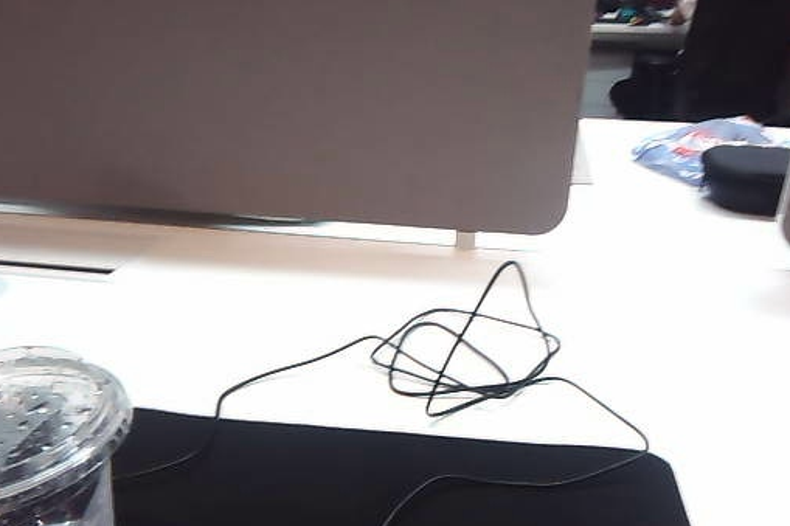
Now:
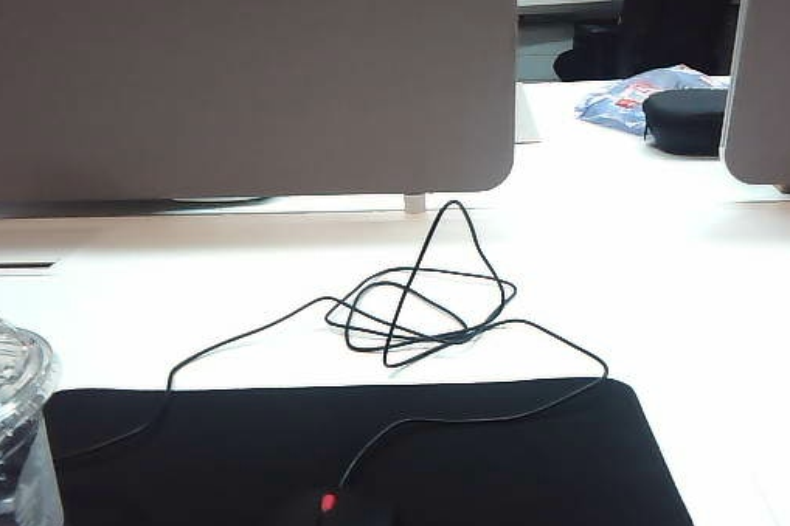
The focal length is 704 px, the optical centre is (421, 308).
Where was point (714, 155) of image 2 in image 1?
[770, 217]
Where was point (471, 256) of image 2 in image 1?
[518, 305]
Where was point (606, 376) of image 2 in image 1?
[646, 450]
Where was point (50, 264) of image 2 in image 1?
[110, 271]
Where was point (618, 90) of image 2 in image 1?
[677, 137]
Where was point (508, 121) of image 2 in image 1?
[565, 169]
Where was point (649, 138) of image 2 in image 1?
[704, 191]
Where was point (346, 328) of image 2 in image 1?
[391, 369]
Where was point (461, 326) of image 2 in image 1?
[504, 379]
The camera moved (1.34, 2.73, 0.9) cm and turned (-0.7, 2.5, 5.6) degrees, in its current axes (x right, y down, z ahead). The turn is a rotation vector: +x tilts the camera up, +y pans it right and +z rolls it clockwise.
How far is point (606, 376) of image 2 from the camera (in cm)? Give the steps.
Match in image 1: (646, 450)
Lens distortion: small
Without the rotation = (646, 450) rotated by (0.7, -2.5, -5.6) degrees = (624, 418)
Disparity in y = 418 − 376 = 42 px
Pixels from centre = 418 − 308 = 110 px
Depth = (focal length × move down − pixels from centre × move ahead) / disparity = (704 × 2.73 − 110 × 0.9) / 42 = (1921.92 − 99) / 42 = 1822.92 / 42 = 43.4 cm
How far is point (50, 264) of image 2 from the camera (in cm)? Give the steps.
Match in image 1: (110, 271)
Lens distortion: small
Without the rotation = (110, 271) rotated by (0.7, -2.5, -5.6) degrees = (70, 294)
Disparity in y = 294 − 264 = 30 px
Pixels from centre = 294 − 308 = -14 px
Depth = (focal length × move down − pixels from centre × move ahead) / disparity = (704 × 2.73 − (-14) × 0.9) / 30 = (1921.92 − (-12.6)) / 30 = 1934.52 / 30 = 64.5 cm
